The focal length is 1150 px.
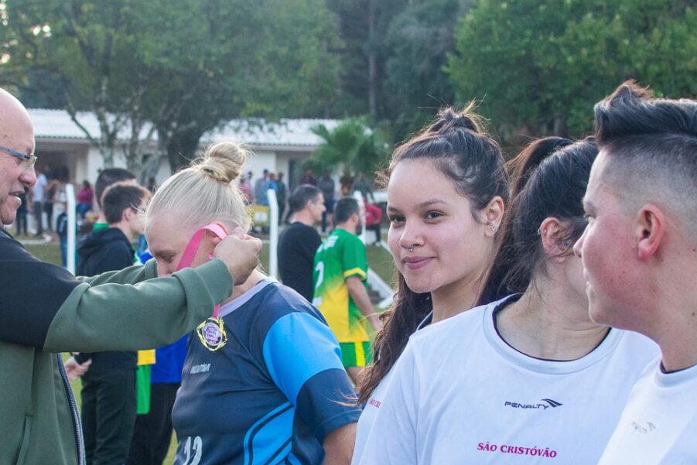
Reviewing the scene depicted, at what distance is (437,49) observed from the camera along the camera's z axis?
180ft

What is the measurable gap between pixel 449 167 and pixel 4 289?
119 centimetres

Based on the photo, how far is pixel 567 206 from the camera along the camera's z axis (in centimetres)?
239

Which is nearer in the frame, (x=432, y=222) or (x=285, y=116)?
(x=432, y=222)

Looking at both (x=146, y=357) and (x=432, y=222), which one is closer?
(x=432, y=222)

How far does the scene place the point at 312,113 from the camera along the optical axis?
2541 inches

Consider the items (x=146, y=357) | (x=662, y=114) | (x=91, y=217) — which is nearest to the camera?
(x=662, y=114)

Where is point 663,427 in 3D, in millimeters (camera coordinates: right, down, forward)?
(483, 303, 1820)

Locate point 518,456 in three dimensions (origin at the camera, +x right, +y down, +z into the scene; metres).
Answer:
(0.31, 0.41, 2.10)

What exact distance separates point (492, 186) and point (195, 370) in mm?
1010

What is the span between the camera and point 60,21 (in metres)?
38.4

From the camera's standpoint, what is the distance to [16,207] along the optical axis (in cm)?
344

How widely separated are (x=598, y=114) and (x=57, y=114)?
2132 inches

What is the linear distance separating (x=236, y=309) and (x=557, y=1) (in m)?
37.5

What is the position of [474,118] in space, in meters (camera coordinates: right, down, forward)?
(0.32, -0.29, 3.09)

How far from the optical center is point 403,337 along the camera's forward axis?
3.01 metres

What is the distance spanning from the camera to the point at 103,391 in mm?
7295

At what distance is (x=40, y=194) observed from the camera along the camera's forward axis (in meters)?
39.1

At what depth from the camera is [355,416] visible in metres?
3.07

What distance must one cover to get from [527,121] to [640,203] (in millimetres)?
39149

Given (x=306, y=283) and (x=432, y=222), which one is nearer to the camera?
(x=432, y=222)

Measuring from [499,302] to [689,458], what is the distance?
0.67m

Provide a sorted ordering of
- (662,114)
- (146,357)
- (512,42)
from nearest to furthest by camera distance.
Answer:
(662,114), (146,357), (512,42)
